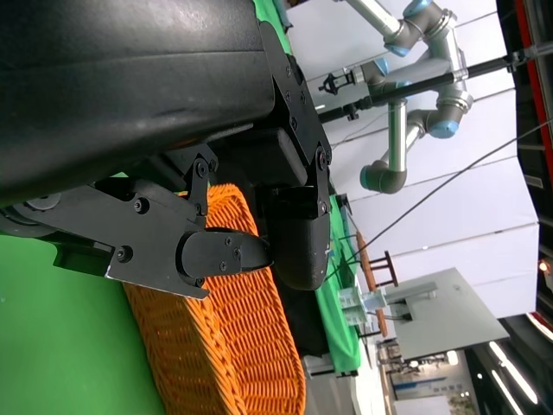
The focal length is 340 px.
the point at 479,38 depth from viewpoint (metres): 1.59
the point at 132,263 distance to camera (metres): 0.09
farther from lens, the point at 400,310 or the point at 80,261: point at 400,310
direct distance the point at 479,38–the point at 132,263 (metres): 1.97
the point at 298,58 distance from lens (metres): 1.74
